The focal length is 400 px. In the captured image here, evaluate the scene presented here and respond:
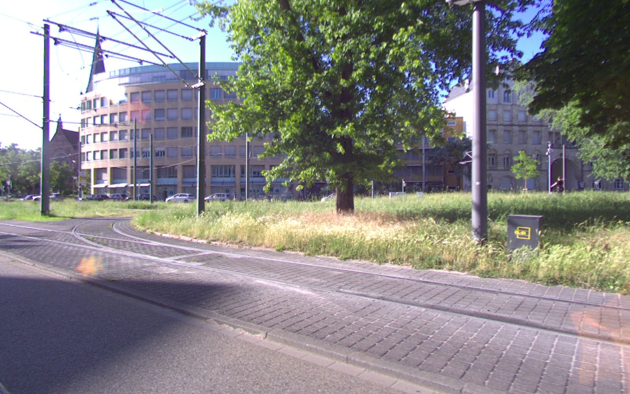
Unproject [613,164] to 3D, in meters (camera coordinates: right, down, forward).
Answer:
(34.63, -3.74, 46.87)

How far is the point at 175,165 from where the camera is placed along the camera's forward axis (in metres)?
74.4

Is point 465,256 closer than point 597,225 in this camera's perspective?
Yes

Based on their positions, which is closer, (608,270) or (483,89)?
(608,270)

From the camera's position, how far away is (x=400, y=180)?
13890 mm

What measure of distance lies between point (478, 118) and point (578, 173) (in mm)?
81868

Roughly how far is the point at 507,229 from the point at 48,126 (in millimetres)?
25415

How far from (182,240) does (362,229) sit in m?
5.83

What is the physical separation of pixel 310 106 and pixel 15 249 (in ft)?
29.7

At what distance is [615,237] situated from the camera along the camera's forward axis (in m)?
8.10

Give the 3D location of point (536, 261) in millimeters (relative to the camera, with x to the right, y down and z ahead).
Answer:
(3808, 1070, 6955)

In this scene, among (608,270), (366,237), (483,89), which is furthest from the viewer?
(366,237)

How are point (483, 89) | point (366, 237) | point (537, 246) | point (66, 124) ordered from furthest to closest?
point (66, 124)
point (366, 237)
point (483, 89)
point (537, 246)

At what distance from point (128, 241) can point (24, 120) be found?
52.9 feet

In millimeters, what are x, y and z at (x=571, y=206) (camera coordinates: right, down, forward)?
(7935, 275, 12499)

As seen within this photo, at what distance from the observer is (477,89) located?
8.11 meters

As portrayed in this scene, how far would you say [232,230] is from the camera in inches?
462

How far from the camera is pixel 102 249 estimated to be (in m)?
10.5

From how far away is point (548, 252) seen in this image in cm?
748

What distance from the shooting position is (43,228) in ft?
56.2

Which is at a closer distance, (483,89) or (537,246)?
(537,246)

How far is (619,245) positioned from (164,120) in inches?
3025

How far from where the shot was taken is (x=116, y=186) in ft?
256
